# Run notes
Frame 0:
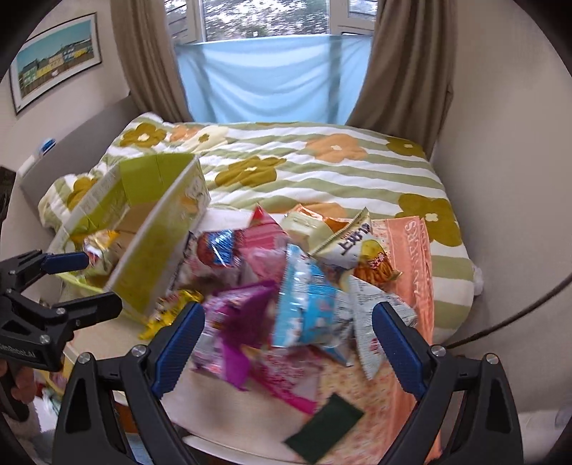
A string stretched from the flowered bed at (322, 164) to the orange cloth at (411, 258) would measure 23.9 inches.
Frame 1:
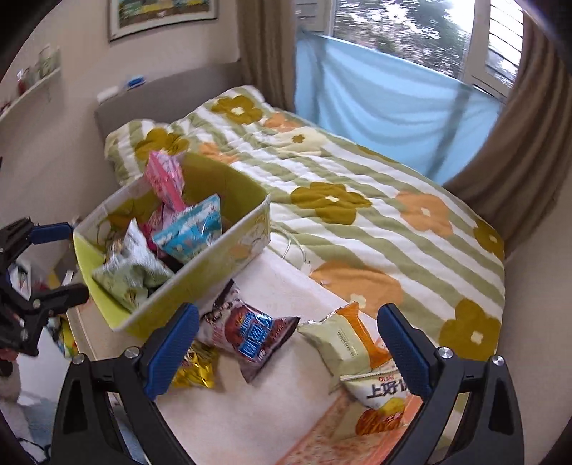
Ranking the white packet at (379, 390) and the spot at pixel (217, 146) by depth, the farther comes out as the spot at pixel (217, 146).
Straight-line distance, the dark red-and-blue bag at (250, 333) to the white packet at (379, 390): 6.6 inches.
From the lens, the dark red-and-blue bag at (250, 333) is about 9.6 inches away.
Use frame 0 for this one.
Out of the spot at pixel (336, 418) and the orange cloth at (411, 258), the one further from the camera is the orange cloth at (411, 258).
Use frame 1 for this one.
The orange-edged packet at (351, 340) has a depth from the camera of 9.9 inches.
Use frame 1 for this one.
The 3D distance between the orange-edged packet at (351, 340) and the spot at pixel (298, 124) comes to 47.2 inches.
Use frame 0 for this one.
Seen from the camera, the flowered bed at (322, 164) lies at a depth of 32.4 inches.
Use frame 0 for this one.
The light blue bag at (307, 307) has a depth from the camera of 8.2 inches.
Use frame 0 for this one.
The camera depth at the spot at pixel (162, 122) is 44.4 inches.
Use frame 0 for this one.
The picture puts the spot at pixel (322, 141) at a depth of 37.3 inches.
